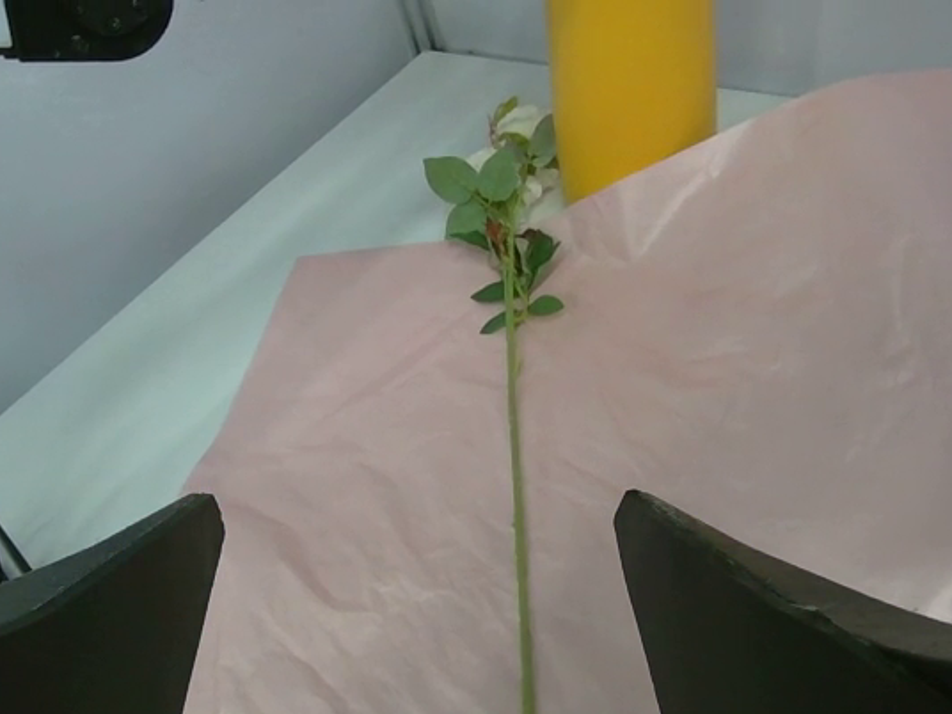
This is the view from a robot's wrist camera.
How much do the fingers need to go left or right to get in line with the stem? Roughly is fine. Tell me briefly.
75mm right, more or less.
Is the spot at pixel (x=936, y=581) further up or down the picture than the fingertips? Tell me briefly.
In the picture, the spot at pixel (x=936, y=581) appears further down.
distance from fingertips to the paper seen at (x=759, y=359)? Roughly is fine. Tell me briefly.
Roughly 358mm.
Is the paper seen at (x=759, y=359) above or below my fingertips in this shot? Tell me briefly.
In the shot, the paper seen at (x=759, y=359) is above the fingertips.
